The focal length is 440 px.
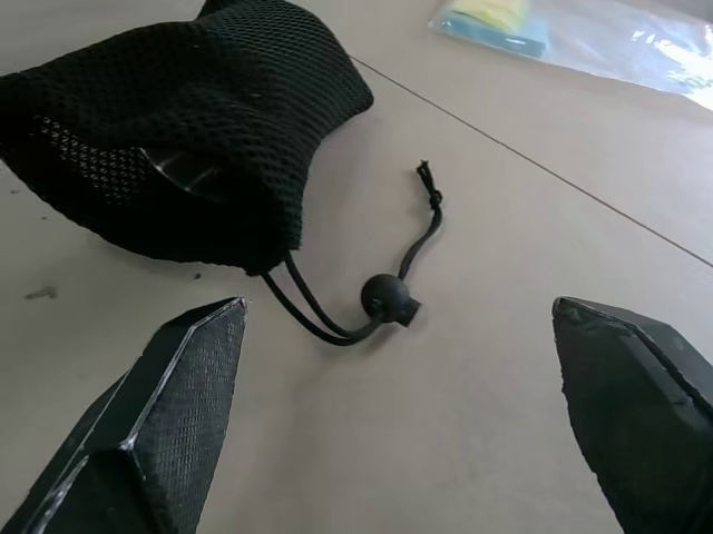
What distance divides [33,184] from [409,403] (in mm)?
151

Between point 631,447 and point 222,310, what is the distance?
0.08m

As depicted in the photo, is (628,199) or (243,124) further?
(628,199)

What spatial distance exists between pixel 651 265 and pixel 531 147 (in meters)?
0.09

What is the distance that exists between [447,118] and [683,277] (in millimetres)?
139

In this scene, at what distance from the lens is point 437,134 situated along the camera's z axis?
23.7 cm

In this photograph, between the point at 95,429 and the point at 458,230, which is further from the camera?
the point at 458,230

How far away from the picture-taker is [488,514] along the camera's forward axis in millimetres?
117

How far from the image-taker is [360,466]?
4.89 inches

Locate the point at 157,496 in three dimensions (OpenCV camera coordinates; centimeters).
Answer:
(-2.7, 3.2, 6.1)

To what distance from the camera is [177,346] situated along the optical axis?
70 mm

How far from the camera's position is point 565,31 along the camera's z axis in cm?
34.4

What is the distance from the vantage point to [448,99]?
0.848 feet

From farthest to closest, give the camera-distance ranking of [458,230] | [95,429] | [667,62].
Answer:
[667,62] > [458,230] > [95,429]

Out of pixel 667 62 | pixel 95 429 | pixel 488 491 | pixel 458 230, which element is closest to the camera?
pixel 95 429

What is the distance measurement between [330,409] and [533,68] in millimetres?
287

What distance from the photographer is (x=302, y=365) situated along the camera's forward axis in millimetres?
142

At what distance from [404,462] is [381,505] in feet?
0.05

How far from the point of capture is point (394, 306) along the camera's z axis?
147 mm

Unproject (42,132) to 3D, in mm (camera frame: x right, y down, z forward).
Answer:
(-105, -46, 147)

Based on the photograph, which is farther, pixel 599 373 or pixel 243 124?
pixel 243 124

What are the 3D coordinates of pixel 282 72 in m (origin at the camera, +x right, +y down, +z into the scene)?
(-0.027, -0.077, 0.172)

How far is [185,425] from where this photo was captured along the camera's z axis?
0.07 m
